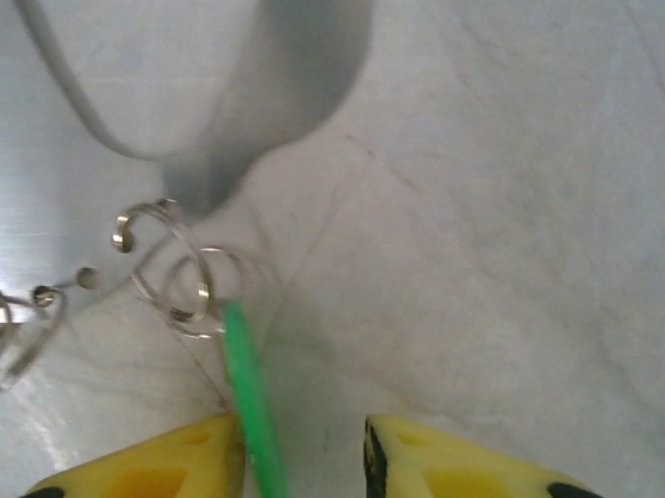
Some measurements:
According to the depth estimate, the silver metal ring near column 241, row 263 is 9.2 centimetres from the camera.
